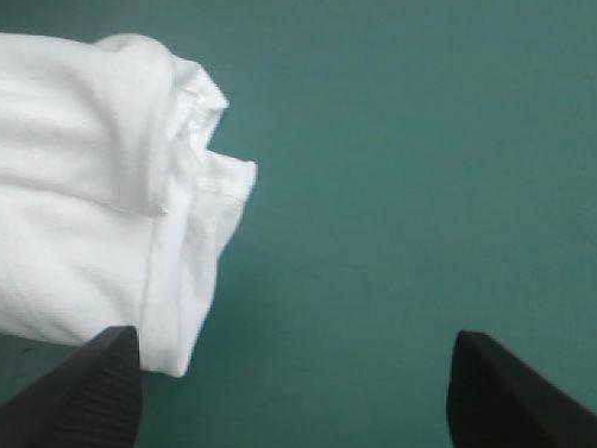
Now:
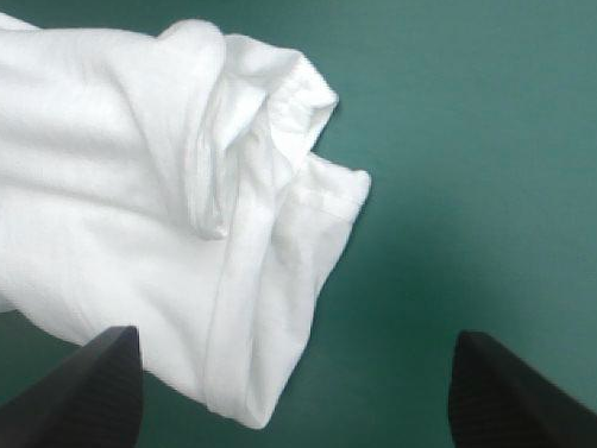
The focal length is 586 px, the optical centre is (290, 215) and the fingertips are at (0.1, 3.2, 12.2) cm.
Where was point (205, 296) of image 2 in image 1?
[137, 267]
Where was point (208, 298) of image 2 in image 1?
[141, 269]
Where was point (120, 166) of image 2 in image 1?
[75, 156]
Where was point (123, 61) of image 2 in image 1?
[82, 69]
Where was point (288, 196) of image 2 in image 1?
[194, 183]
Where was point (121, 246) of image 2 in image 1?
[56, 228]
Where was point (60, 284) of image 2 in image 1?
out of view
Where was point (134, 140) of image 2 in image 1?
[97, 133]
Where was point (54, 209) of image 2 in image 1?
out of view
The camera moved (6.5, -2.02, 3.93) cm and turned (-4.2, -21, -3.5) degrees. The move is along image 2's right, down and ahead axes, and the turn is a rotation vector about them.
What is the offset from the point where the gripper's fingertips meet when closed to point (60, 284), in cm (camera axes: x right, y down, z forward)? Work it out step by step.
In image 1: out of view, so can't triangulate
Depth by eye ≈ 22.0 cm
Right of the camera = (x - centre x) × depth / focal length = (60 - 290) × 22.0 / 586 = -8.6 cm
Down from the camera = (y - centre y) × depth / focal length = (284 - 215) × 22.0 / 586 = 2.6 cm
From the fingertips = (right, down, depth) - fingertips = (-8.6, 2.6, 22.0) - (0.1, 3.2, 12.2) = (-8.7, -0.6, 9.8) cm
Is that point where the fingertips would close? no
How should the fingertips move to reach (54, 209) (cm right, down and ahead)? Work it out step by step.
In image 1: out of view, so can't triangulate
Depth by eye ≈ 22.6 cm
Right of the camera = (x - centre x) × depth / focal length = (54 - 290) × 22.6 / 586 = -9.1 cm
Down from the camera = (y - centre y) × depth / focal length = (209 - 215) × 22.6 / 586 = -0.2 cm
From the fingertips = (right, down, depth) - fingertips = (-9.1, -0.2, 22.6) - (0.1, 3.2, 12.2) = (-9.2, -3.4, 10.4) cm
Is that point where the fingertips would close? no
